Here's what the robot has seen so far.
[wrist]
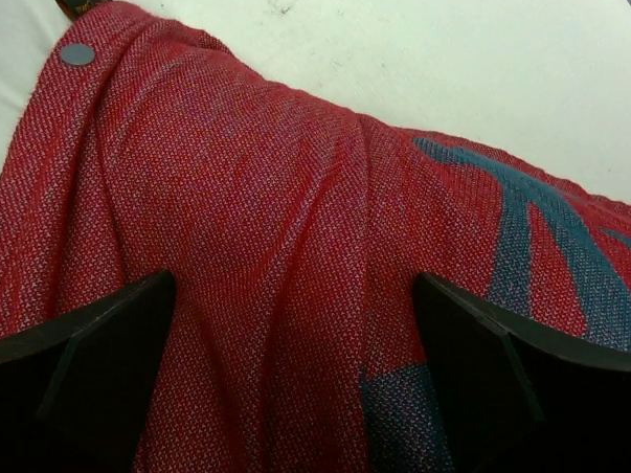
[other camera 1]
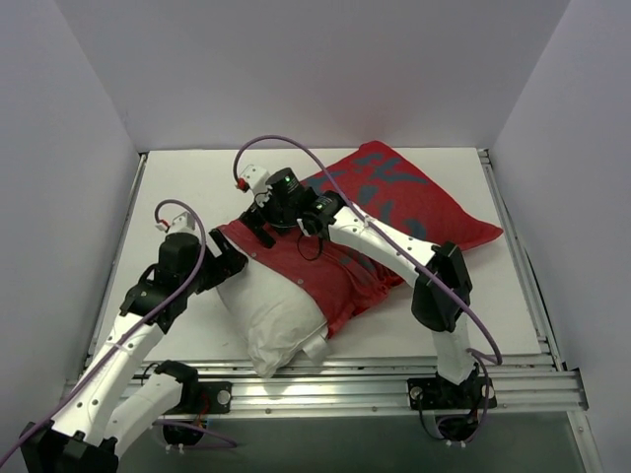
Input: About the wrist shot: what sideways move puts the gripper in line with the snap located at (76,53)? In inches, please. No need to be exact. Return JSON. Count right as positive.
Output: {"right_in": -3}
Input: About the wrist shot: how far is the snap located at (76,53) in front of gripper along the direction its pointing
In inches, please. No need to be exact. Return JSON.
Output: {"answer_in": 3}
